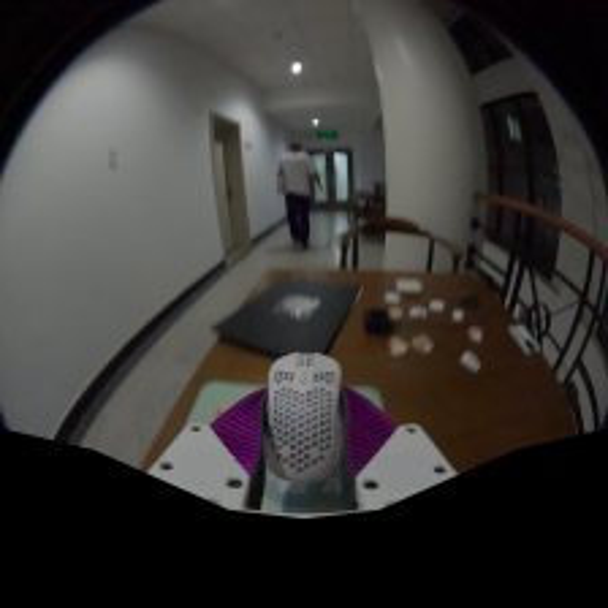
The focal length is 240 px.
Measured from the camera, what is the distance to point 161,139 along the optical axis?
139.5cm

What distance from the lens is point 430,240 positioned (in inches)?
47.38

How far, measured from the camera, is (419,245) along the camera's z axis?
154.9 cm

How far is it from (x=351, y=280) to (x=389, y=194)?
1.335 metres

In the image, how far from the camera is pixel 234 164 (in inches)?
118.78

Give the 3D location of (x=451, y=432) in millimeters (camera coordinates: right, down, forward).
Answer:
(193, 170, 229)

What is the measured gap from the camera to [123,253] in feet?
4.391

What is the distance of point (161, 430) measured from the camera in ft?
0.823

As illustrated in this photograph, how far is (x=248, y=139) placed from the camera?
3.110 metres

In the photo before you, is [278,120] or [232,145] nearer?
[232,145]

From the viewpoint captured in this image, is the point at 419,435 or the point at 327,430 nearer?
the point at 419,435

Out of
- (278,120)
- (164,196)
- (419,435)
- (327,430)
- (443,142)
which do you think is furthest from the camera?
(278,120)

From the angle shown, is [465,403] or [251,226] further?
[251,226]

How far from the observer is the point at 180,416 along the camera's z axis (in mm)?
278

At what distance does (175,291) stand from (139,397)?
115.9cm

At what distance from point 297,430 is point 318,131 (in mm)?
7098

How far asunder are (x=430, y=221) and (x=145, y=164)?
2.202 m

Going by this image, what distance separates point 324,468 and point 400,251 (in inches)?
71.84

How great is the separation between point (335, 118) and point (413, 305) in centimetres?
565.9

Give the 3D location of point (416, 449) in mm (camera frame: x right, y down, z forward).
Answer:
(44, 57, 72)

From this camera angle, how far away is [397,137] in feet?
4.129

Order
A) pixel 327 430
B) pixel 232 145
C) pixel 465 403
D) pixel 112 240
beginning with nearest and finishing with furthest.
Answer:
1. pixel 327 430
2. pixel 465 403
3. pixel 112 240
4. pixel 232 145

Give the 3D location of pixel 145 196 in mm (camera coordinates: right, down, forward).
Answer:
(-1284, -858, 1443)
